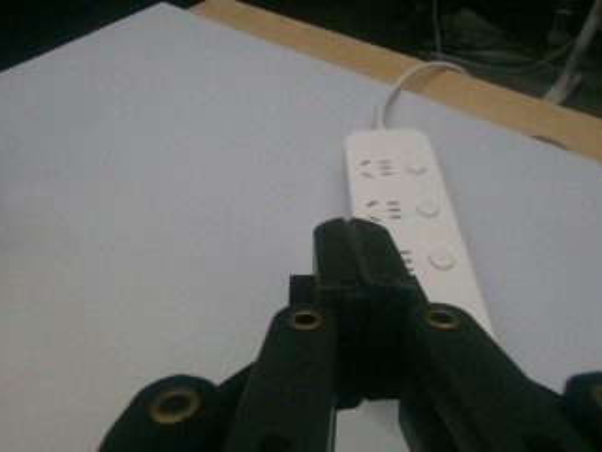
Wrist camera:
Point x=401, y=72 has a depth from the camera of 47.9 centimetres.
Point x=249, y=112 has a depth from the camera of 41.4 centimetres.
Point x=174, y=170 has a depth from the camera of 36.1 centimetres.
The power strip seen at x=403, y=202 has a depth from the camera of 27.9 centimetres.
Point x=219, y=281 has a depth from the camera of 28.3 centimetres.
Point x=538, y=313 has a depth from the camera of 25.6 centimetres.
